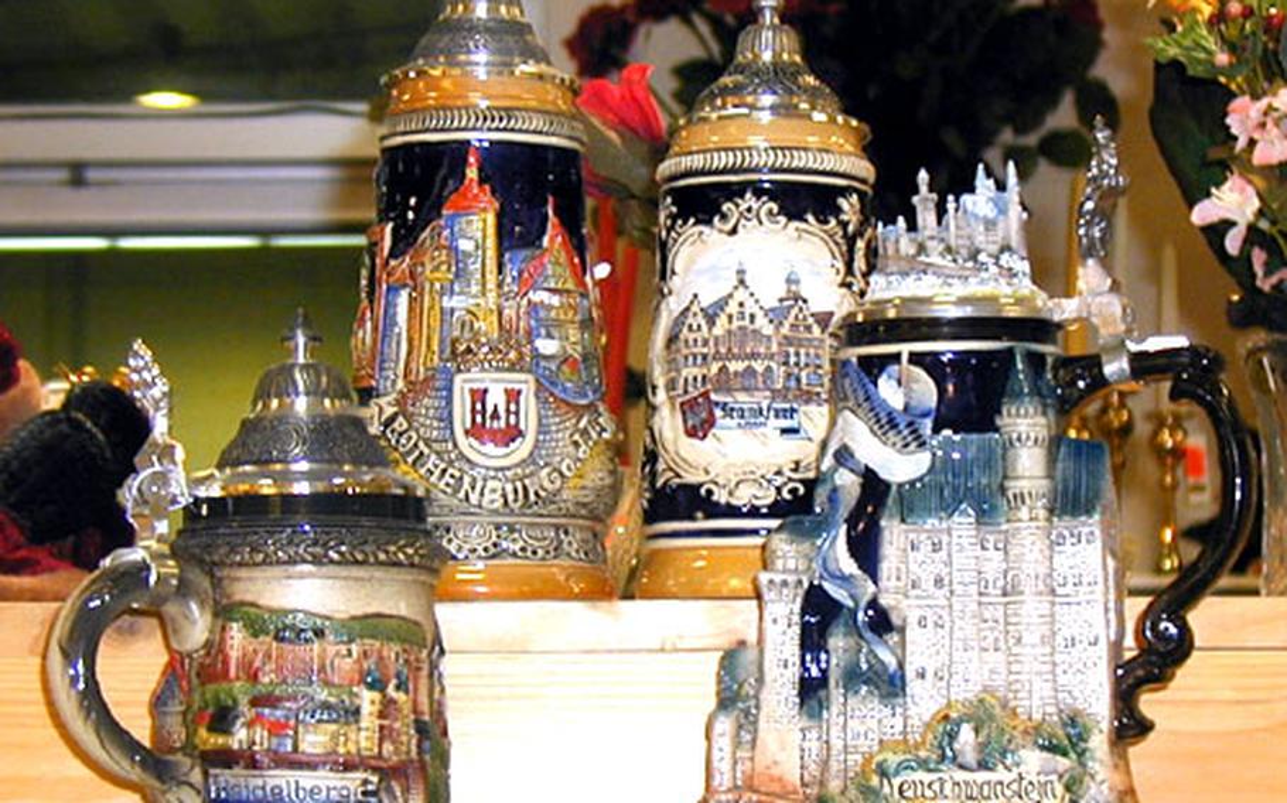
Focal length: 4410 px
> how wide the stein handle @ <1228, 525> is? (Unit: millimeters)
81 mm
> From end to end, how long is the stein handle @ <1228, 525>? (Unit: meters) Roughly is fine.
0.15 m
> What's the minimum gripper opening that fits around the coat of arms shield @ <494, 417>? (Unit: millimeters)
35 mm
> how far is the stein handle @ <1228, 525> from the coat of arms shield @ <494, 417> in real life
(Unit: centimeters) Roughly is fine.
30 cm
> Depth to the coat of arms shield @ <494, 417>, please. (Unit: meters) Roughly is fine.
1.76 m
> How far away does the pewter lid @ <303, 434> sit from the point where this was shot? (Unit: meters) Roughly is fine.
1.67 m
